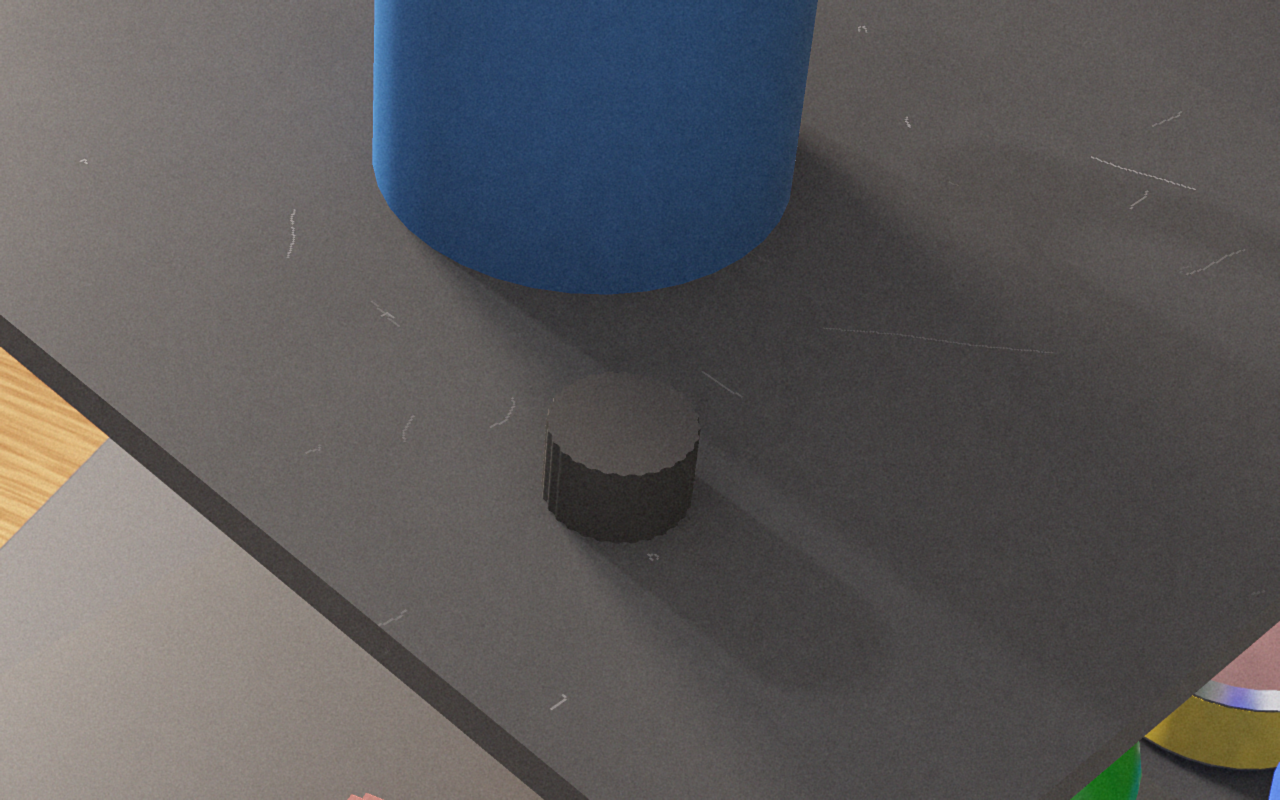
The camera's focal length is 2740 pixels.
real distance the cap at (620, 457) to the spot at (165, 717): 22.3 cm
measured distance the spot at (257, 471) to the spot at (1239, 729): 47.5 cm
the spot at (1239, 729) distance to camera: 80.6 cm
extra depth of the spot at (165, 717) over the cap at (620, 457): 19.2 cm
